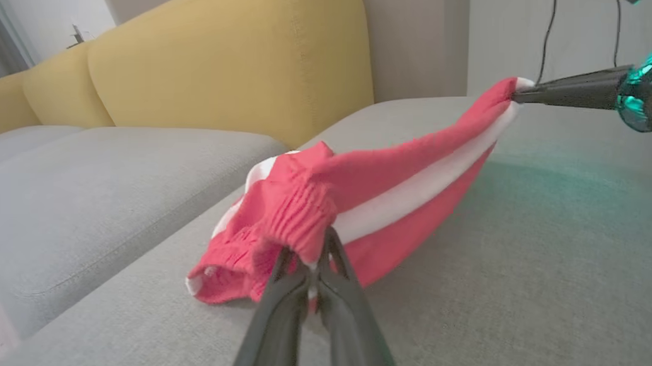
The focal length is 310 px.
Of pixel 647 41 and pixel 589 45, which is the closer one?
pixel 647 41

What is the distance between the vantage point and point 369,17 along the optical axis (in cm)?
83.2

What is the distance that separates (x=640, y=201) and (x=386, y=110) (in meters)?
0.41

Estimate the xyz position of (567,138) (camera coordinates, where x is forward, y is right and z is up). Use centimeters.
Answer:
(37.0, 28.2, 5.2)

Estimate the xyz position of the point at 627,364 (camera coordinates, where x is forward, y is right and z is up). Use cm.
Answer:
(15.4, 16.2, -9.7)

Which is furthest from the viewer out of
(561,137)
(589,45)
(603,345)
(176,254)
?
(589,45)

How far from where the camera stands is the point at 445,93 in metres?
0.84

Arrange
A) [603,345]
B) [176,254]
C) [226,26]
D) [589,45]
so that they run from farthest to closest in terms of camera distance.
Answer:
[589,45]
[226,26]
[176,254]
[603,345]

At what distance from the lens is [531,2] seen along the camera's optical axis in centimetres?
83.3

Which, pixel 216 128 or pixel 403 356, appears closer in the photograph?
pixel 403 356

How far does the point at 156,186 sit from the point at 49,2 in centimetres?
209.3

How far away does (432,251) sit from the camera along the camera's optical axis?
236mm

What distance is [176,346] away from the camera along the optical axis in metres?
0.20

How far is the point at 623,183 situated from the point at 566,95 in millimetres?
118

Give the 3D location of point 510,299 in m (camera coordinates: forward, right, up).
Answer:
(0.193, 0.118, -0.074)

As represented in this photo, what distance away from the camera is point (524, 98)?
276 mm

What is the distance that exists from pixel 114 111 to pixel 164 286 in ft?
4.27

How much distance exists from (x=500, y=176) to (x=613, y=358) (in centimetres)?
18.8

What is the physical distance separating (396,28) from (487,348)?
816 mm

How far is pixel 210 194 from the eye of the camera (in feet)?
1.77

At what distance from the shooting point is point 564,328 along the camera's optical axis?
0.17m

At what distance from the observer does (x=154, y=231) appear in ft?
1.52

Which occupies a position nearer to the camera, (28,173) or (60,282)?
(60,282)
